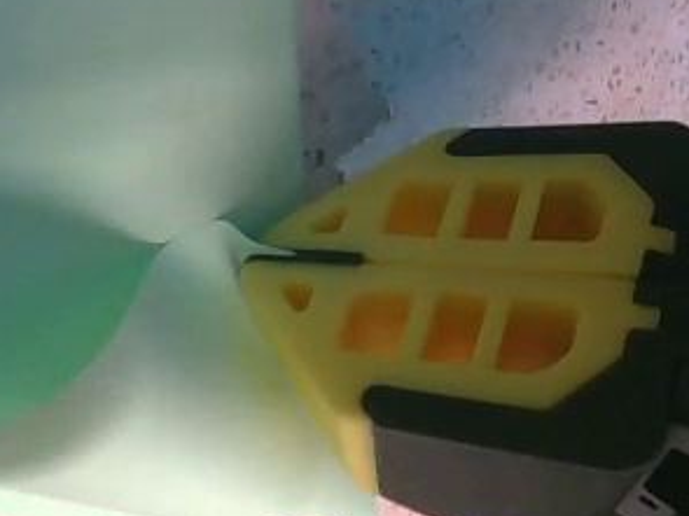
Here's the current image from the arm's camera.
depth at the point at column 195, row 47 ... 130 millimeters
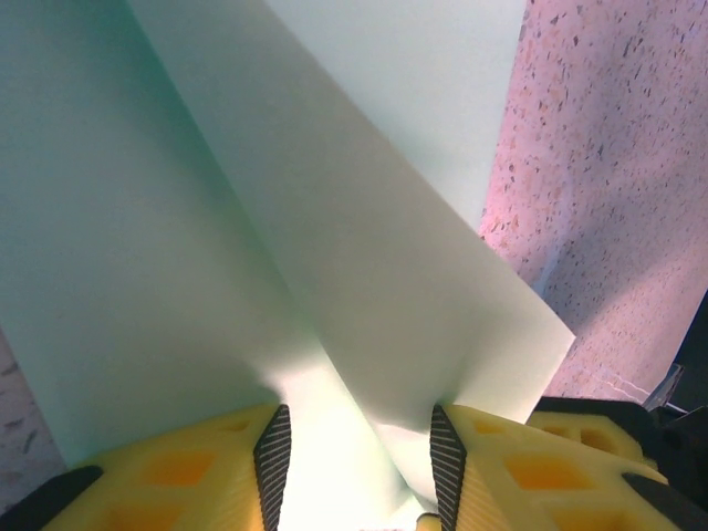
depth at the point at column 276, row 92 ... 65 millimeters
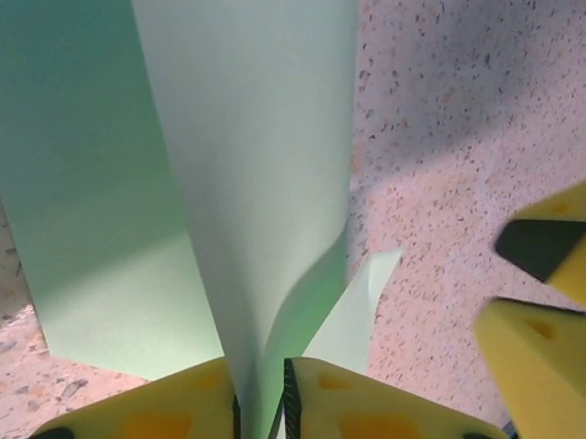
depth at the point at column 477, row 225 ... 229 millimeters
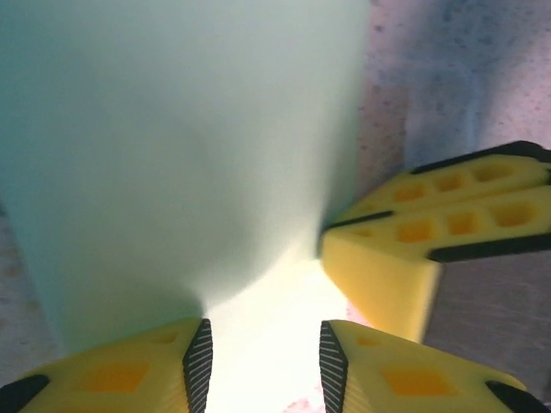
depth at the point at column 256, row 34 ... 83 millimeters
